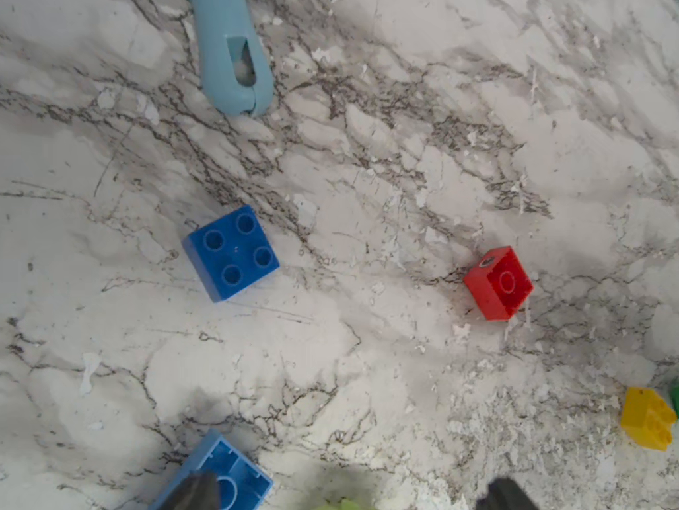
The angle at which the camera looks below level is 61°.
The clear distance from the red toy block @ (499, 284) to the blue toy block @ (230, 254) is 12.9 centimeters.
